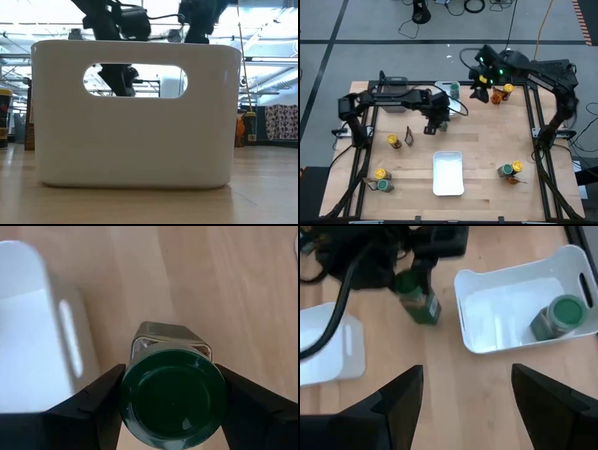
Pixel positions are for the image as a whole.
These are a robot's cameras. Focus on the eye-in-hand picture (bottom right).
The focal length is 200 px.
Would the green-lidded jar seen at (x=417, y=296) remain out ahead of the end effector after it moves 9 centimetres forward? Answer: yes
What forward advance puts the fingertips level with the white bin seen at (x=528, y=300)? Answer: 10.8 inches
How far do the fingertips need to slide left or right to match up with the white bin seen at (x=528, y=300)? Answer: right by 5.3 inches
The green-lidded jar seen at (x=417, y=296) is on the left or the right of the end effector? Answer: left
